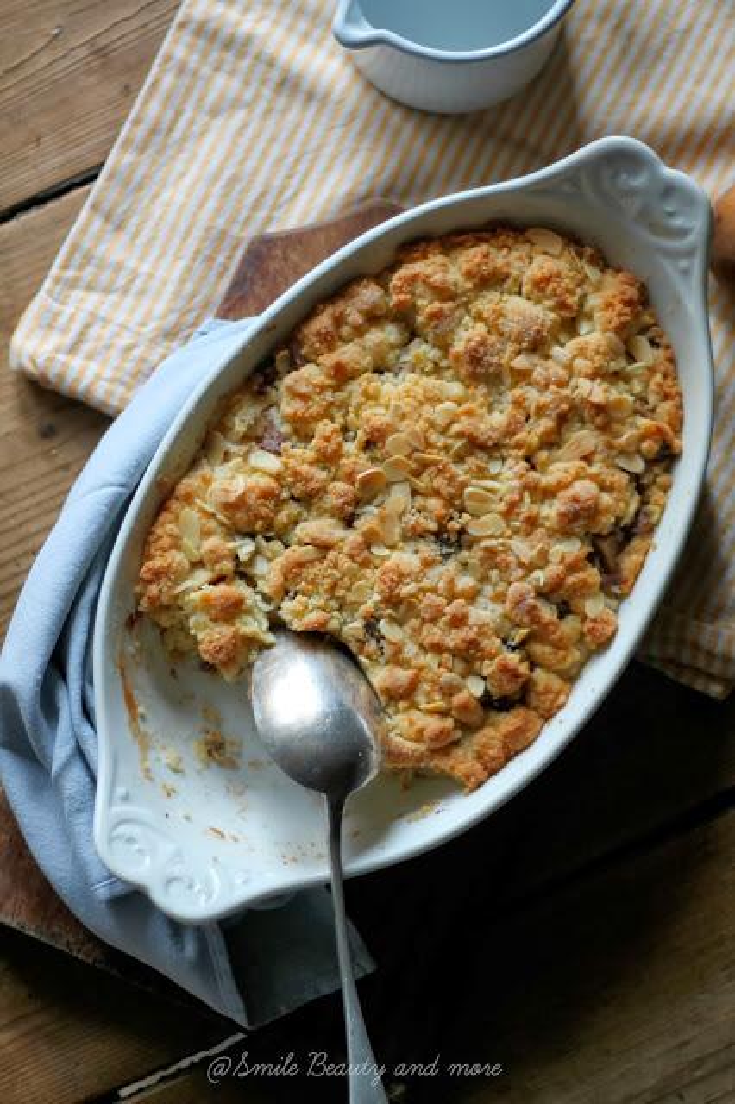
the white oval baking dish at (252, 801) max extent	32.7cm
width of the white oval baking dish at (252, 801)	18.4cm
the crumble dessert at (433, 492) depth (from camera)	65.3cm
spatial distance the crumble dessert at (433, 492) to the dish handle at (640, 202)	12.9cm
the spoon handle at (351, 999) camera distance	64.5cm
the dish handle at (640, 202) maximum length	6.0cm
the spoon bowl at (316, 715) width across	4.4cm
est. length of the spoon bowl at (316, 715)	6.4cm
